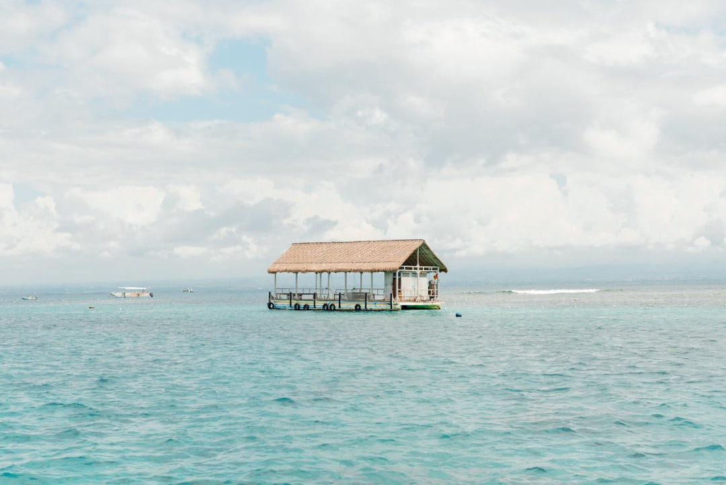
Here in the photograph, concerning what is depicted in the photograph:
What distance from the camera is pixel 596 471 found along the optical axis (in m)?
11.4

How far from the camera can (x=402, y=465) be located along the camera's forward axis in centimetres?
1198

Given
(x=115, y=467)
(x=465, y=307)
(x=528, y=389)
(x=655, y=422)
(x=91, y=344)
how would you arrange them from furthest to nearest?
(x=465, y=307), (x=91, y=344), (x=528, y=389), (x=655, y=422), (x=115, y=467)

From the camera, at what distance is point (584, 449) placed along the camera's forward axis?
12.6m

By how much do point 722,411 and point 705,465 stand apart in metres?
4.64

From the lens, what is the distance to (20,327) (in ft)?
161

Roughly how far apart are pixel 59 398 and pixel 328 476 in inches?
413

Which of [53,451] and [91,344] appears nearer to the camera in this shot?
[53,451]

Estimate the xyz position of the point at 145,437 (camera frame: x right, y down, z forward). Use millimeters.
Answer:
(-4552, 4081, 13836)

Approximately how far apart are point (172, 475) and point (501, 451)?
6.07 meters

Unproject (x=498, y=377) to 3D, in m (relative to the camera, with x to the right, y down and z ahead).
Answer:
(4.27, 4.26, 20.86)

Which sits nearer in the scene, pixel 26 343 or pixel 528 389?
pixel 528 389

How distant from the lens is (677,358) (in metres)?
25.2

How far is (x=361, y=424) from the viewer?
14852 millimetres

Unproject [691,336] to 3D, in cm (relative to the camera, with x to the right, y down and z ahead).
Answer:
(1695, 486, 3412)

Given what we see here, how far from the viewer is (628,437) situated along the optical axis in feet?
43.9

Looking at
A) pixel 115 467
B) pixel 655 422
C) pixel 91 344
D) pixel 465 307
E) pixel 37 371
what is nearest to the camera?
pixel 115 467

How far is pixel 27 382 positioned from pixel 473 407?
1446cm

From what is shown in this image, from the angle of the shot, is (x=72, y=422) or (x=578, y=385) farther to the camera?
(x=578, y=385)

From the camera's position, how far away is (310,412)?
16141mm

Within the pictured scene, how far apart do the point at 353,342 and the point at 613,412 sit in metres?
17.5

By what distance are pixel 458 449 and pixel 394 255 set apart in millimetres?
39313

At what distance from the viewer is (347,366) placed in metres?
23.5
